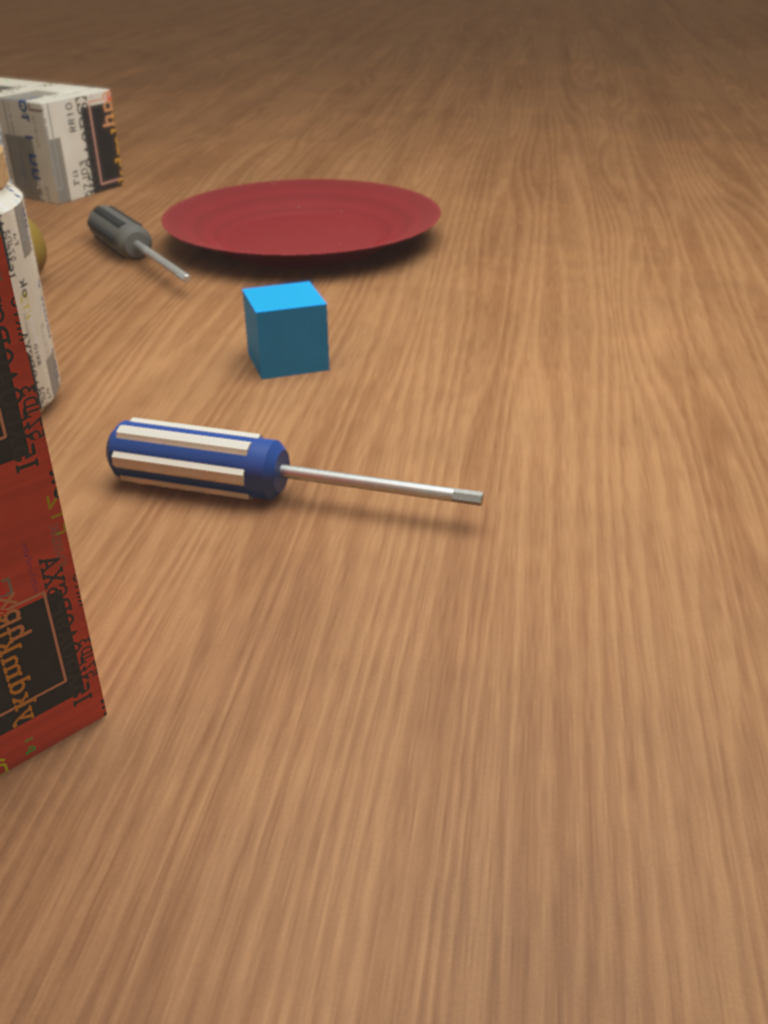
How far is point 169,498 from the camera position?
349mm

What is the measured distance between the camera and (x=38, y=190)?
701mm

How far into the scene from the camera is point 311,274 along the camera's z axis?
0.560 m

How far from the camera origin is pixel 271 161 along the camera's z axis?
80.9cm

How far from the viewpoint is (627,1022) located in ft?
0.605

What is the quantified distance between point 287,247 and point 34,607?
1.346 feet

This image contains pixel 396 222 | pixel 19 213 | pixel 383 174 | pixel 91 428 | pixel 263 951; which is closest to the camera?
pixel 263 951

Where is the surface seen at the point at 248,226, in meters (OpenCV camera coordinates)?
(-0.089, -0.187, 0.631)

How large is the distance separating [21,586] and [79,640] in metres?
0.024

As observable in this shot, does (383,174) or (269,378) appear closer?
(269,378)

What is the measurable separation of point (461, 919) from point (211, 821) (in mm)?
62

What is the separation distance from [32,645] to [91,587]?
7.6cm

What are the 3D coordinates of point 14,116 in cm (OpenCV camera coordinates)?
(-26.0, -27.9, 67.9)

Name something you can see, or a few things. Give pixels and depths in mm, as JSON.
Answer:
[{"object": "screwdriver", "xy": [234, 464], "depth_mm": 335}]

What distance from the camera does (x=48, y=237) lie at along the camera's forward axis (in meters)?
0.628

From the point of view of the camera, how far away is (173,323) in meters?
0.496

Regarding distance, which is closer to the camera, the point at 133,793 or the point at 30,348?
the point at 133,793

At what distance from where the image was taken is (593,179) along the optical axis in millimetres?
746
